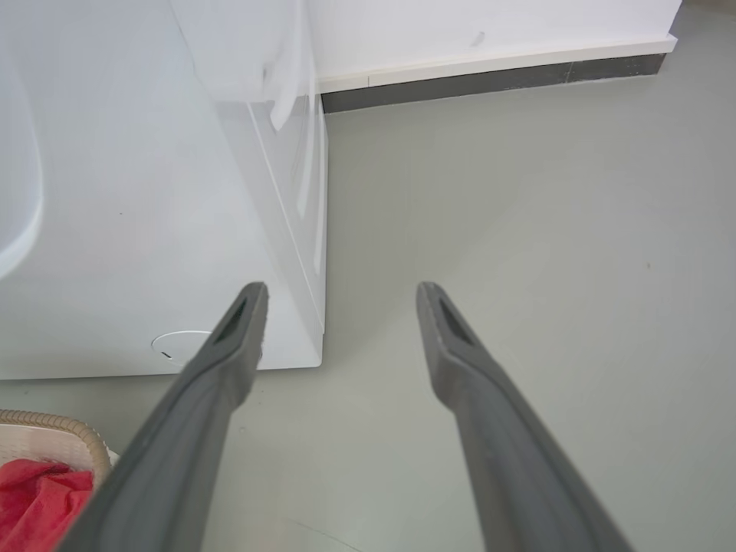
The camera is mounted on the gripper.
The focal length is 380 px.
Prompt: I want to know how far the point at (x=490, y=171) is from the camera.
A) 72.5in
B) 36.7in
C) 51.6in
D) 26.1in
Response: D)

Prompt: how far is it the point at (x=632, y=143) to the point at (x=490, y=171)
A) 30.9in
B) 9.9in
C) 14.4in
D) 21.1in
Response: B)

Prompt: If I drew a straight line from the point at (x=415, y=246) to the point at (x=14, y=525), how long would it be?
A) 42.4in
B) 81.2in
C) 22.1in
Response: C)

